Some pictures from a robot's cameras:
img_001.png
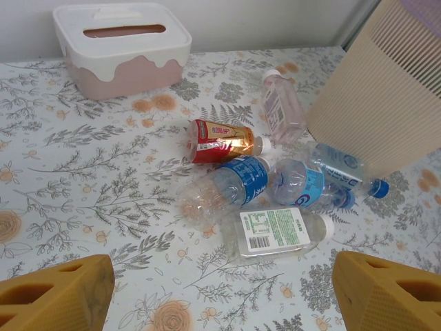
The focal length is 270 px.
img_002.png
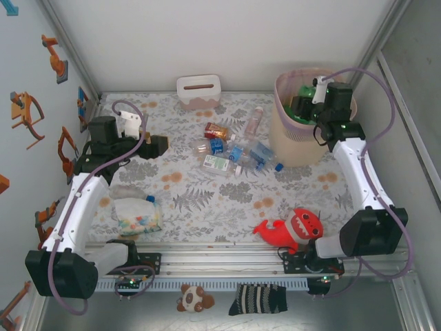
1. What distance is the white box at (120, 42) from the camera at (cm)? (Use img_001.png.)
Looks like 40 cm.
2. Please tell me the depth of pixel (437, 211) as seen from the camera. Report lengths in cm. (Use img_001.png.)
Looks like 54 cm.
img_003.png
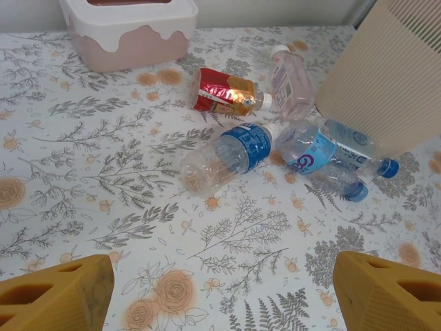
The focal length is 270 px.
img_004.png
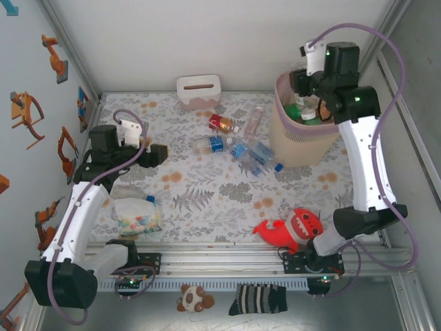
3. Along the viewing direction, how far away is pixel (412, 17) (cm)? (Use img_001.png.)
Approximately 34 cm.
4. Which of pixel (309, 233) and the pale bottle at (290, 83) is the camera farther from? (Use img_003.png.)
the pale bottle at (290, 83)
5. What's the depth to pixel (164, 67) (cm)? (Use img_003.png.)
48 cm from the camera.
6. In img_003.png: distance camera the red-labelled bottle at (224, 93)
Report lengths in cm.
Its depth is about 41 cm.
